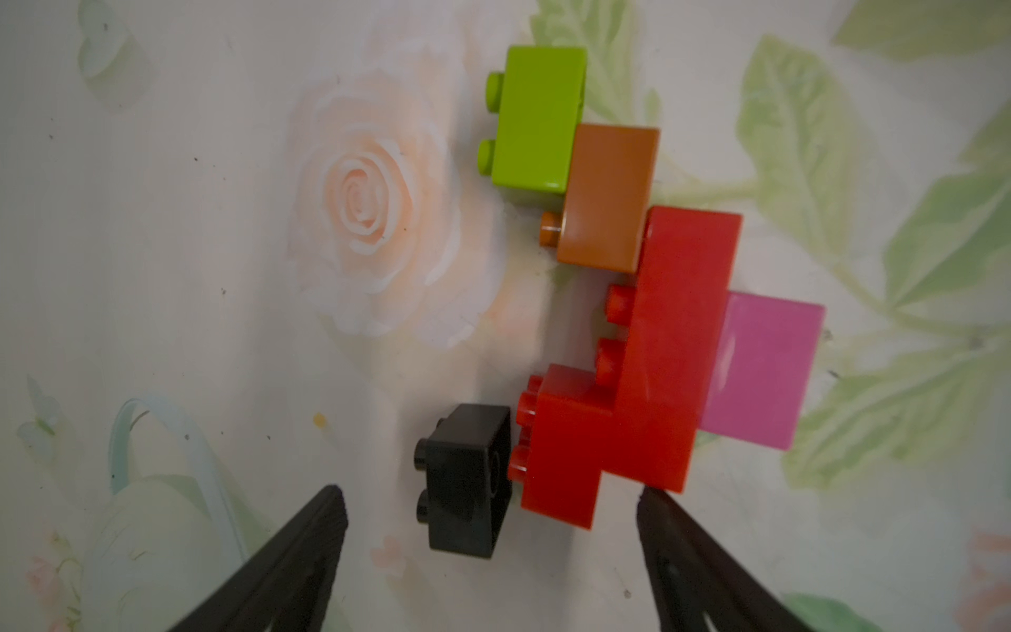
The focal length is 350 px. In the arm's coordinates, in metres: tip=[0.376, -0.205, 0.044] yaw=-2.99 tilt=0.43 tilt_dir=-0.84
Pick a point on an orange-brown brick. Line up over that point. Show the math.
Orange-brown brick: pixel (606, 196)
Going straight down, the gripper lands at: (504, 480)
Error right in the picture: about 0.027 m
Error up in the picture: about 0.076 m
Picture right, in the arm's axes = (cos(yaw), sin(yaw)) = (cos(-2.99), sin(-2.99)) = (-0.989, -0.151)
Picture up, in the arm's axes = (-sin(yaw), cos(yaw)) = (0.151, -0.989)
Move = error right * picture right + error up * picture up = 0.027 * (-0.989, -0.151) + 0.076 * (0.151, -0.989) = (-0.015, -0.079) m
Target = tip + move = (0.376, -0.205) + (-0.015, -0.079) = (0.361, -0.284) m
Length of the move = sqrt((-0.015)^2 + (-0.079)^2) = 0.080 m
Lined up before the move (within 0.02 m)? 0.080 >= 0.02, so no
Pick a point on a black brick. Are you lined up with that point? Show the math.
Black brick: pixel (469, 480)
Going straight down, the gripper lands at: (504, 480)
Error right in the picture: about -0.010 m
Error up in the picture: about 0.000 m
Picture right, in the arm's axes = (cos(yaw), sin(yaw)) = (cos(-2.99), sin(-2.99)) = (-0.989, -0.151)
Picture up, in the arm's axes = (-sin(yaw), cos(yaw)) = (0.151, -0.989)
Move = error right * picture right + error up * picture up = -0.010 * (-0.989, -0.151) + 0.000 * (0.151, -0.989) = (0.010, 0.002) m
Target = tip + move = (0.376, -0.205) + (0.010, 0.002) = (0.386, -0.203) m
Length of the move = sqrt(0.010^2 + 0.002^2) = 0.010 m
Lined up (within 0.02 m)? 0.010 < 0.02, so yes
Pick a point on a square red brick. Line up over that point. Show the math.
Square red brick: pixel (564, 464)
Going straight down, the gripper lands at: (504, 480)
Error right in the picture: about 0.017 m
Error up in the picture: about 0.007 m
Picture right, in the arm's axes = (cos(yaw), sin(yaw)) = (cos(-2.99), sin(-2.99)) = (-0.989, -0.151)
Picture up, in the arm's axes = (-sin(yaw), cos(yaw)) = (0.151, -0.989)
Move = error right * picture right + error up * picture up = 0.017 * (-0.989, -0.151) + 0.007 * (0.151, -0.989) = (-0.016, -0.009) m
Target = tip + move = (0.376, -0.205) + (-0.016, -0.009) = (0.360, -0.214) m
Length of the move = sqrt((-0.016)^2 + (-0.009)^2) = 0.018 m
Lined up before the move (within 0.02 m)? 0.018 < 0.02, so yes
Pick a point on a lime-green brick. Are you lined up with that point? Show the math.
Lime-green brick: pixel (538, 117)
Going straight down, the gripper lands at: (504, 480)
Error right in the picture: about 0.009 m
Error up in the picture: about 0.096 m
Picture right, in the arm's axes = (cos(yaw), sin(yaw)) = (cos(-2.99), sin(-2.99)) = (-0.989, -0.151)
Picture up, in the arm's axes = (-sin(yaw), cos(yaw)) = (0.151, -0.989)
Move = error right * picture right + error up * picture up = 0.009 * (-0.989, -0.151) + 0.096 * (0.151, -0.989) = (0.006, -0.096) m
Target = tip + move = (0.376, -0.205) + (0.006, -0.096) = (0.382, -0.301) m
Length of the move = sqrt(0.006^2 + (-0.096)^2) = 0.096 m
Lined up (within 0.02 m)? 0.096 >= 0.02, so no
